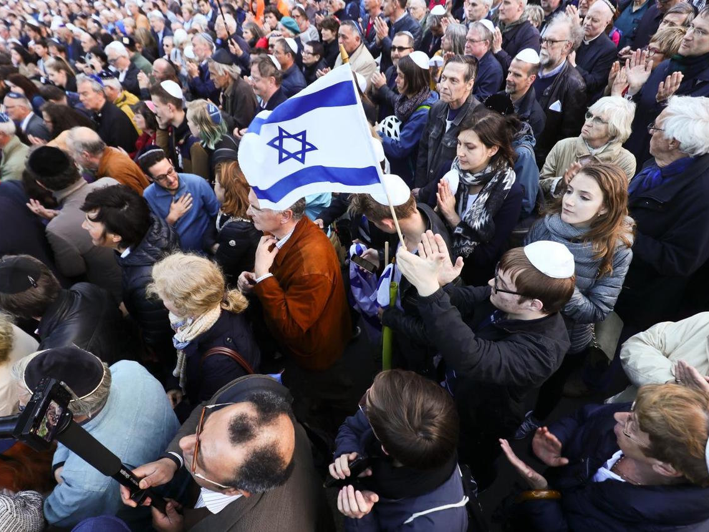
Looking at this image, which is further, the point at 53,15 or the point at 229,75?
the point at 53,15

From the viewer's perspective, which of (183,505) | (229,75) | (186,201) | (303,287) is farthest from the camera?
(229,75)

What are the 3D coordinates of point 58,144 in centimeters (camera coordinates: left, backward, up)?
(323, -454, 133)

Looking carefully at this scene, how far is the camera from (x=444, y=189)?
129 inches

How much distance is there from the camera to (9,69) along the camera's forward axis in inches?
296

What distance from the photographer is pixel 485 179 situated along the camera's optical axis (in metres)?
3.12

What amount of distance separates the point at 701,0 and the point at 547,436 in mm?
7309

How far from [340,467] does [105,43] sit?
12.6 meters

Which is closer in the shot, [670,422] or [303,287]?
[670,422]

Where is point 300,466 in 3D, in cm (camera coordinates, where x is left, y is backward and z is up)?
(24, -185, -88)

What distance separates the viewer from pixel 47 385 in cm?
126

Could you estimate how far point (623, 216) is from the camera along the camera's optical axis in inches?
104

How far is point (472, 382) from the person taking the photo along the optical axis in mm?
2376

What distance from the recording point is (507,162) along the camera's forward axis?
124 inches

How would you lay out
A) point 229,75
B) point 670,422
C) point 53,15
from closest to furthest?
point 670,422 < point 229,75 < point 53,15

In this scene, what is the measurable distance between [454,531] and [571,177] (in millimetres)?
2555

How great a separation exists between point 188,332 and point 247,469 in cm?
104

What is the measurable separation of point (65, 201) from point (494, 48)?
5.55 m

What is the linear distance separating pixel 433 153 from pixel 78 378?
3489mm

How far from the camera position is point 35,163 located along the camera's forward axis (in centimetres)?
346

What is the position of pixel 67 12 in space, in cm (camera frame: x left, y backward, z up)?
(1152, -1669, 1019)

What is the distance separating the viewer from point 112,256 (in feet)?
12.1

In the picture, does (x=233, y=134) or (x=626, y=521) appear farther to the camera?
(x=233, y=134)
